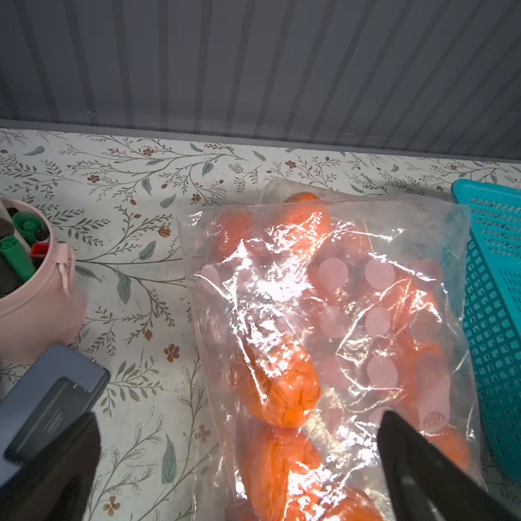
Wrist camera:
TCP advance needed to reach the pink marker bucket seen at [10, 317] ... 10.8 cm
side offset from the fingertips to the pink marker bucket seen at [10, 317] ... Left by 16.3 cm
